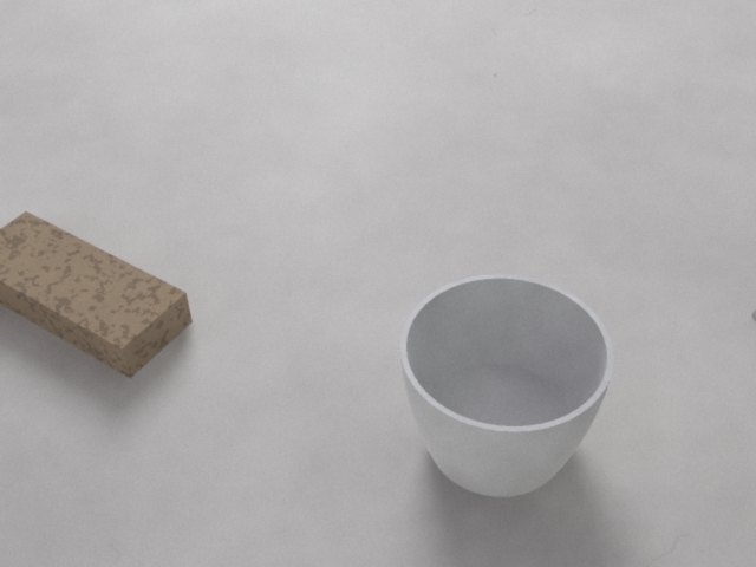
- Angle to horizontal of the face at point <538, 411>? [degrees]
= 0
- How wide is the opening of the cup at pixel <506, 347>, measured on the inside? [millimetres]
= 51
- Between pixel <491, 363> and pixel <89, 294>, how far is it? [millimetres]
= 126
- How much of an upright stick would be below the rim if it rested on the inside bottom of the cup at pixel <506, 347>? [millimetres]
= 30
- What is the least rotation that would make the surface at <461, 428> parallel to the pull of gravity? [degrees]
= 2
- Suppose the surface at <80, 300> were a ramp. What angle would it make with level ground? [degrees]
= 0
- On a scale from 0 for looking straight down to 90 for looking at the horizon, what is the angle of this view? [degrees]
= 46
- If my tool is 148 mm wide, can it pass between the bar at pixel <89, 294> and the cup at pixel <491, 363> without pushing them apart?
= no
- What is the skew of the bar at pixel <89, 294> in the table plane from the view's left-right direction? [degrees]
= 34
